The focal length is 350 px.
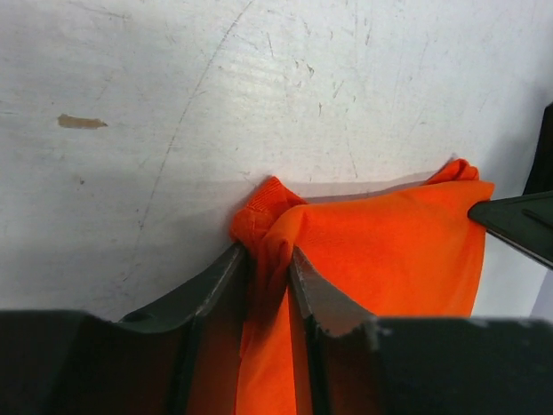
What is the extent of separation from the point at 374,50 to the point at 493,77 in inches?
5.61

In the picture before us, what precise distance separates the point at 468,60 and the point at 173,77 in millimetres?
198

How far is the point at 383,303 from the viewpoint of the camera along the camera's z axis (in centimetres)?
23.2

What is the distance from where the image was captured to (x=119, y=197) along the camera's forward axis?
0.113 meters

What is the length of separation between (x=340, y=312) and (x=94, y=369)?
0.053m

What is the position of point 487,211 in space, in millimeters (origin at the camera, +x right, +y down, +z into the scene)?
(163, 3, 267)

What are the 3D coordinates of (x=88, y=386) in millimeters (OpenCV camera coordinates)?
(-21, 20, 38)

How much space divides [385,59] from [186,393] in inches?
6.65

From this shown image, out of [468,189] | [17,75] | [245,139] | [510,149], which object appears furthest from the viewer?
[510,149]

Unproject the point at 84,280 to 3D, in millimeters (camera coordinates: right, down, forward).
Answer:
(-63, 24, 114)

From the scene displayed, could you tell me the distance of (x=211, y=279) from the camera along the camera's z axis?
0.328ft

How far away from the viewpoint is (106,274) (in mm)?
118

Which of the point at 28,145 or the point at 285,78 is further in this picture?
the point at 285,78

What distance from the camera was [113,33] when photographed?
0.099 metres

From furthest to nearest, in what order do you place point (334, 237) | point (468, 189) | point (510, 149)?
point (510, 149)
point (468, 189)
point (334, 237)

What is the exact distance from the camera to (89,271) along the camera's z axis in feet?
0.374

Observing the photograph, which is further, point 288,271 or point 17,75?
point 288,271

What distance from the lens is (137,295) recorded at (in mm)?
127

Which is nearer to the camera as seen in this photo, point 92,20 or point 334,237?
point 92,20

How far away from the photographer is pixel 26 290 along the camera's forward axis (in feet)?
0.341

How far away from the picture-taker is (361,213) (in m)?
0.188

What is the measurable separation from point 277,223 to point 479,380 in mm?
119

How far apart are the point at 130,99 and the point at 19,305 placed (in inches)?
2.79
